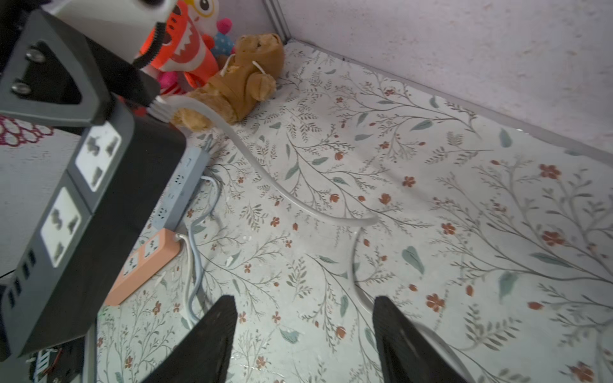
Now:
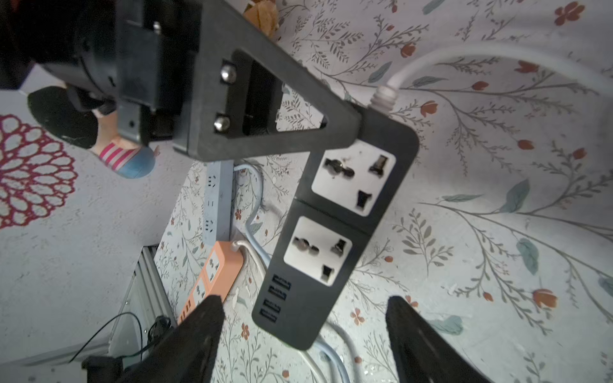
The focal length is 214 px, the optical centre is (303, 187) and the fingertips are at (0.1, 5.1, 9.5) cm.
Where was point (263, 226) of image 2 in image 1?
[205, 230]
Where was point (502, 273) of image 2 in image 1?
[328, 312]
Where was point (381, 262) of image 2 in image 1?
[271, 284]
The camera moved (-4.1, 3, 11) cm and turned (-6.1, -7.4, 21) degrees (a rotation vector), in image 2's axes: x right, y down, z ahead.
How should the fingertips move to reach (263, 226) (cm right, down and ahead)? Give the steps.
Same point in image 1: (205, 230)
Lens distortion: small
Corrected for the turn = (205, 230) rotated by (6.1, 7.4, -21) degrees = (254, 231)
Parallax in x = 254 − 263 = -9 px, too small to triangulate
Depth ≈ 32.9 cm
Right of the camera ≈ -6.3 cm
Down from the camera ≈ 5.6 cm
From the fingertips = (right, down, depth) − fingertips = (-6.3, 5.6, 32.9) − (0.1, 5.1, 9.5) = (-6.4, 0.5, 23.4) cm
Between the fingers? no
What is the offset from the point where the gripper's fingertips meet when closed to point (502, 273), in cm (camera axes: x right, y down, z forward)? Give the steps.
Same point in image 1: (328, 312)
Lens distortion: small
Corrected for the turn = (328, 312) rotated by (6.1, 7.4, -21) degrees = (393, 266)
Parallax in x = 393 − 502 = -109 px
Pixels from centre = 393 − 303 = 90 px
Depth = (focal length × move right − pixels from centre × move ahead) / parallax = (214 × (-4.1) − 90 × 11) / (-109) = (-877.4 − 990) / (-109) = -1867.4 / (-109) = 17.1 cm
Right of the camera ≈ 15.8 cm
Down from the camera ≈ 6.4 cm
From the fingertips = (right, down, depth) − fingertips = (15.8, 6.4, 17.1) − (0.1, 5.1, 9.5) = (15.7, 1.3, 7.6) cm
Between the fingers? no
